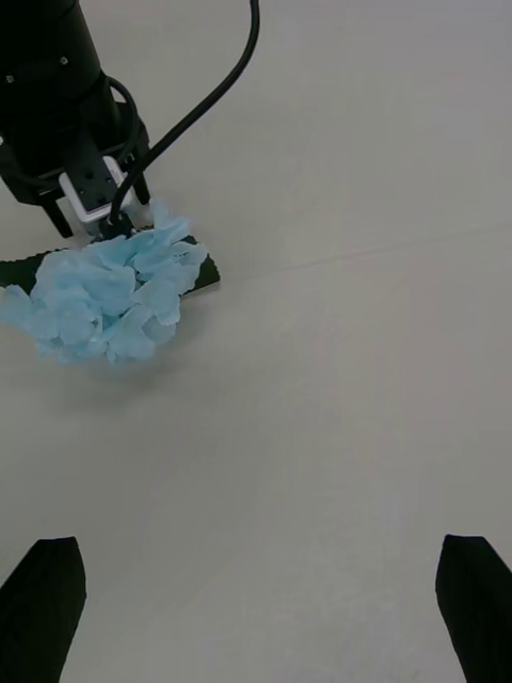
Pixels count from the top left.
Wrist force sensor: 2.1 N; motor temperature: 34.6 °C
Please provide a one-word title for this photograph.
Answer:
Blossom
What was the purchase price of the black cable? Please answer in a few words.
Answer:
The photo cannot show that.
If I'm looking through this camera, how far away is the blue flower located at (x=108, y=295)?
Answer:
0.285 m
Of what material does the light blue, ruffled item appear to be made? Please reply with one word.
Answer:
Fabric
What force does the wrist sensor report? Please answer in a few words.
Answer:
2.1 N
